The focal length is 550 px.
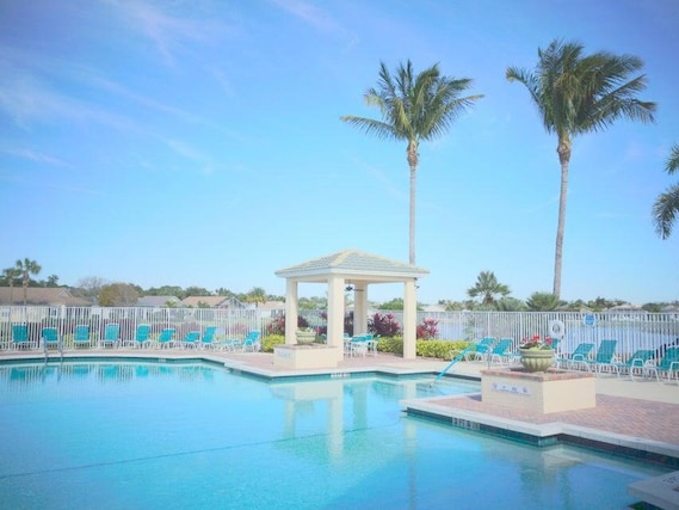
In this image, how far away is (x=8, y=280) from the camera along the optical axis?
73.5 m

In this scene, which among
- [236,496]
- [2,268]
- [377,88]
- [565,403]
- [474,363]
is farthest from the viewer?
[2,268]

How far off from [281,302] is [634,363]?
63.9 meters

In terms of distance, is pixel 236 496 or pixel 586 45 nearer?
pixel 236 496

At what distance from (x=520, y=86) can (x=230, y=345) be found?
17.1m

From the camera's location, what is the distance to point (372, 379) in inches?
668

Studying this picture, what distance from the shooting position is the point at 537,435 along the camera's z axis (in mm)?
8422

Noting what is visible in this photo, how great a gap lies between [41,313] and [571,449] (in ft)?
77.2

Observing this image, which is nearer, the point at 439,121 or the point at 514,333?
the point at 514,333

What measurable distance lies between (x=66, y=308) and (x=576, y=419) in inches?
867

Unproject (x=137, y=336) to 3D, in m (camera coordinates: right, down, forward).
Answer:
(-8.82, 3.56, 24.37)

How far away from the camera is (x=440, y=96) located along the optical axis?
26094 millimetres

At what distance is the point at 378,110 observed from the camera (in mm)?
27015

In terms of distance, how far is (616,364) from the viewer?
1552cm

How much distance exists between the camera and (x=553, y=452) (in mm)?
8183

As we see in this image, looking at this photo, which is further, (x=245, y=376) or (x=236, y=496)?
(x=245, y=376)

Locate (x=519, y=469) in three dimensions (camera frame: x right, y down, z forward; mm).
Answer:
(2422, 2886, 7309)

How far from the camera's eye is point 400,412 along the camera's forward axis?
450 inches

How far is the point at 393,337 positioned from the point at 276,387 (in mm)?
9328

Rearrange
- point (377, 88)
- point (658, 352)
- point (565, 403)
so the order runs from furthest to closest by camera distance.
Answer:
point (377, 88) → point (658, 352) → point (565, 403)

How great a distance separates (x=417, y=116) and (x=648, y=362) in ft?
50.5

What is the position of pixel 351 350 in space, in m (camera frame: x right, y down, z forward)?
(0.49, 3.85, 22.17)

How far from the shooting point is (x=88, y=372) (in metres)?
18.6
